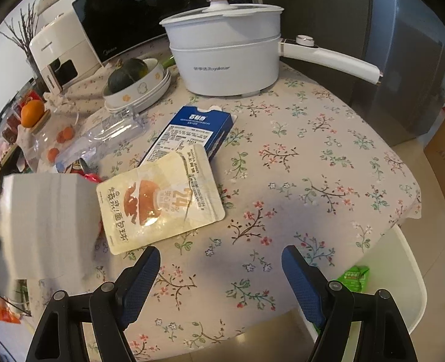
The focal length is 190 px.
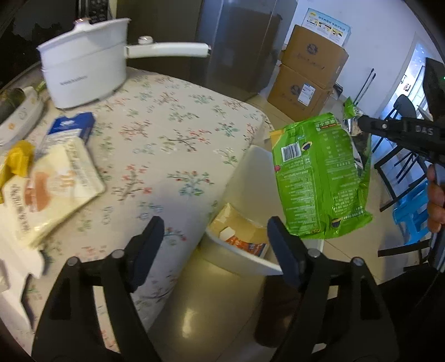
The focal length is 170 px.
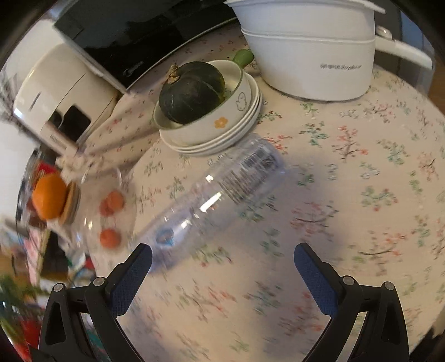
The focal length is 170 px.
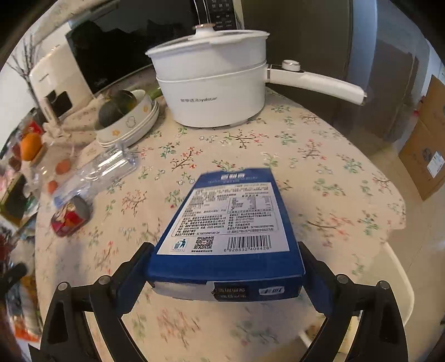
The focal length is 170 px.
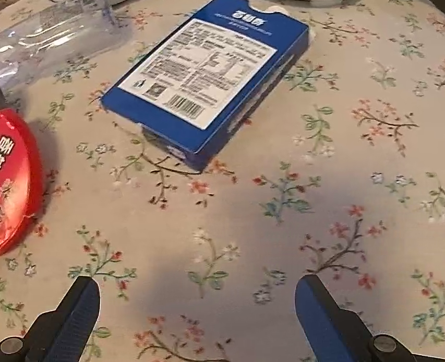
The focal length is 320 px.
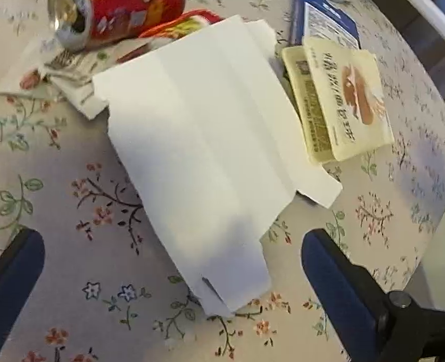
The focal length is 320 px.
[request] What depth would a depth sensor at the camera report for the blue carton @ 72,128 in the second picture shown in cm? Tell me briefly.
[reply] Roughly 20.1 cm from the viewpoint.
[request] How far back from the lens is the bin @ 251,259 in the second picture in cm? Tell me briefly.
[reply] Maybe 22.2 cm.
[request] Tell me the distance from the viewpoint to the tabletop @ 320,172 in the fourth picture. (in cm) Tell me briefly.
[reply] It's roughly 23.5 cm from the lens.
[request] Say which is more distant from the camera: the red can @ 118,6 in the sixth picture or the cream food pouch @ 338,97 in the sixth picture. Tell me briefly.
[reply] The cream food pouch is the farther one.
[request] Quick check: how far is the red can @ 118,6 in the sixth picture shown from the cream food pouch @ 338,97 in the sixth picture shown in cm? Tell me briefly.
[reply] Straight line: 16.8 cm.
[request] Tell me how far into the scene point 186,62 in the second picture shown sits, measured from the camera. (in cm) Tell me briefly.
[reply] Approximately 47.9 cm.
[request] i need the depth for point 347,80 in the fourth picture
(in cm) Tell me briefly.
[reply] Maybe 26.6 cm.
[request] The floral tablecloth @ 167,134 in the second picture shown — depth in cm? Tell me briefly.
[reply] It's 26.1 cm away.
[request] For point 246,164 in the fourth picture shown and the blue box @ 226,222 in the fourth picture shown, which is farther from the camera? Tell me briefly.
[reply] Point 246,164 in the fourth picture shown is farther.
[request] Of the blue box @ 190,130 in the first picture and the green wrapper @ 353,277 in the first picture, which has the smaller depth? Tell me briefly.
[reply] The blue box is closer.
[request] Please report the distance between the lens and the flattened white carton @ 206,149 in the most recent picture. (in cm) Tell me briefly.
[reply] That's 16.8 cm.
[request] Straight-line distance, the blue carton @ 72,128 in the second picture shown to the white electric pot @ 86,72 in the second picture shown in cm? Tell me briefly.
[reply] About 12.6 cm.
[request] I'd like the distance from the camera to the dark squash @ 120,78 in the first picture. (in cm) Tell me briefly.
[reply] Around 31.4 cm.
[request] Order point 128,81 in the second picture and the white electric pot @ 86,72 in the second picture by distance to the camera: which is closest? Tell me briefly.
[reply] It looks like the white electric pot @ 86,72 in the second picture is nearer.
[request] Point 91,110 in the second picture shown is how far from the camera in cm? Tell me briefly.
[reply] Estimated at 27.1 cm.
